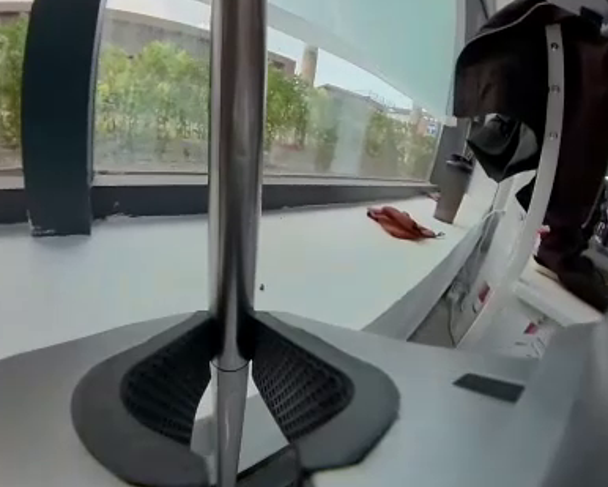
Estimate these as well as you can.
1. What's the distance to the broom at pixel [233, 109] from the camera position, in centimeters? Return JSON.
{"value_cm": 6.1}
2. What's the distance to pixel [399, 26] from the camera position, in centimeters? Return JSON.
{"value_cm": 63.2}
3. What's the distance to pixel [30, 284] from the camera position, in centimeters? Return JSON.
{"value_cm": 12.6}
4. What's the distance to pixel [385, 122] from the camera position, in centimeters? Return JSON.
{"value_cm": 82.1}
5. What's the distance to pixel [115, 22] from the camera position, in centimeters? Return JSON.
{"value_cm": 17.8}
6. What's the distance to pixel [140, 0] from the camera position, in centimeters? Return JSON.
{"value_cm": 18.3}
